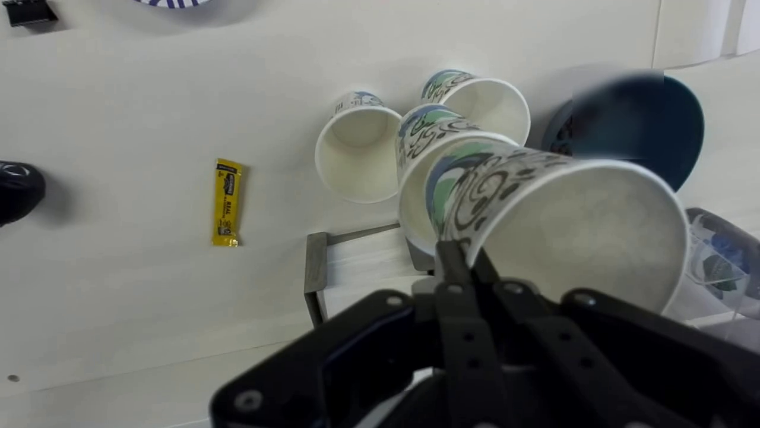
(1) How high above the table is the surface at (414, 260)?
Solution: 7.7 cm
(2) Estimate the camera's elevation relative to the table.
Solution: 45.3 cm
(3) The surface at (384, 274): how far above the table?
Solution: 8.2 cm
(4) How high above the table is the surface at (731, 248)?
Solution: 8.8 cm
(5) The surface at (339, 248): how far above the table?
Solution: 3.1 cm
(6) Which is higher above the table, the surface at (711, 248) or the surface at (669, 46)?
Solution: the surface at (711, 248)
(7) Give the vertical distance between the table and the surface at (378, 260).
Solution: 5.9 cm
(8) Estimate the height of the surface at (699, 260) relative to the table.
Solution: 7.3 cm
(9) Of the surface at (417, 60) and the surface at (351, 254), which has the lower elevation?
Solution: the surface at (417, 60)
